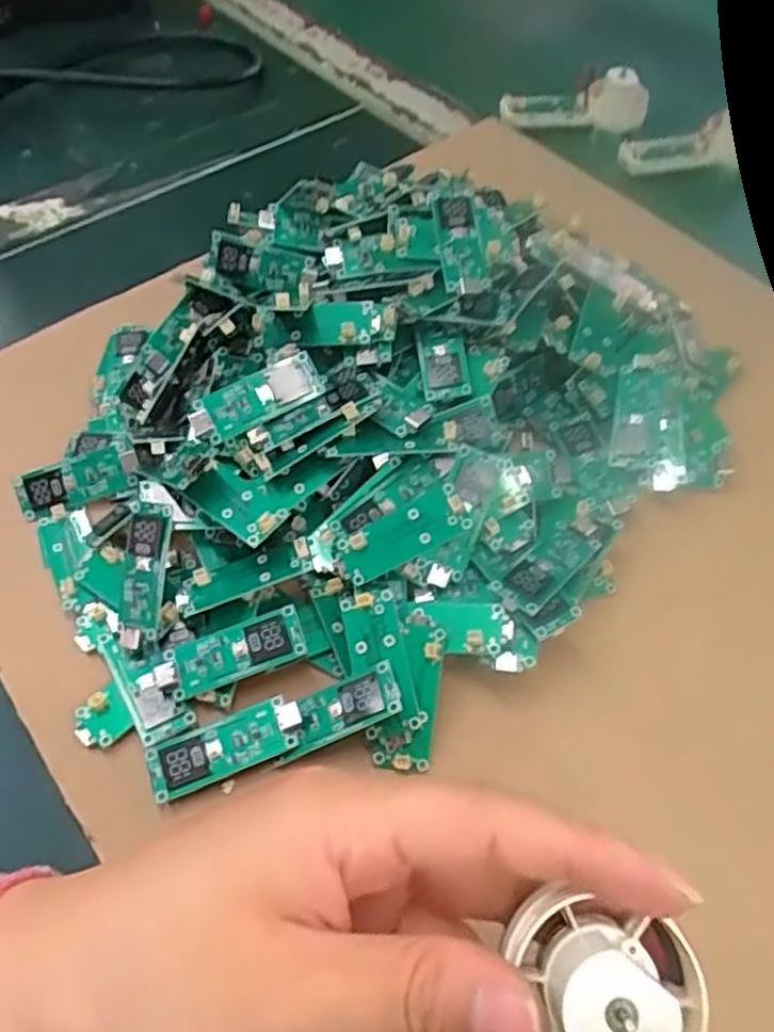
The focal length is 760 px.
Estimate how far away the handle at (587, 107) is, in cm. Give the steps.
Endpoints: (499, 100), (649, 99)
Actual span ≈ 9.7 cm
Apparent span = √((649 - 499)² + (100 - 99)²) = 150 px
Distance from the camera = focal length · actual span / apparent span = 760 · 9.7 / 150 = 49.1 cm
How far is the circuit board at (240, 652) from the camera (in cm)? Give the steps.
Endpoints: (175, 674), (302, 628)
Actual span ≈ 4.7 cm
Apparent span = √((302 - 175)² + (674 - 628)²) = 135 px
Distance from the camera = focal length · actual span / apparent span = 760 · 4.7 / 135 = 26.5 cm
